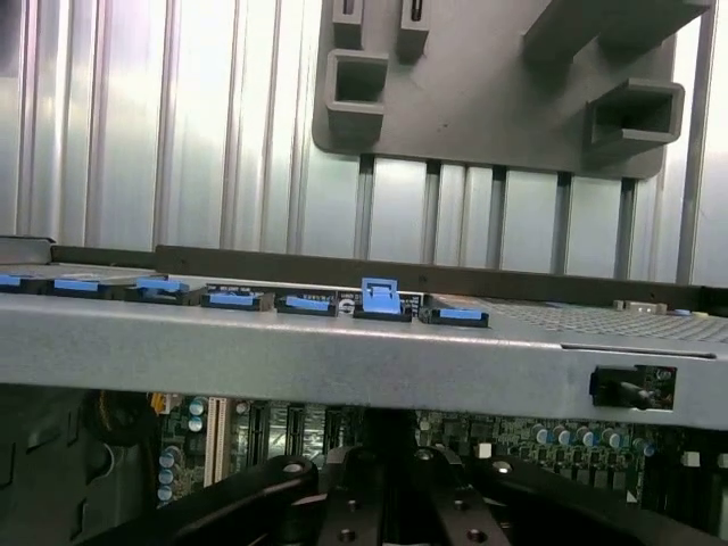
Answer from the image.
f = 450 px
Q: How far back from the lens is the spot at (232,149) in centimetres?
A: about 26.2 centimetres
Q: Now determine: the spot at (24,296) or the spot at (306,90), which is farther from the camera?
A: the spot at (306,90)
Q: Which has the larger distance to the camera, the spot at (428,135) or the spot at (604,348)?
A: the spot at (428,135)
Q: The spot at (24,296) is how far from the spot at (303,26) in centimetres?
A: about 22.0 centimetres
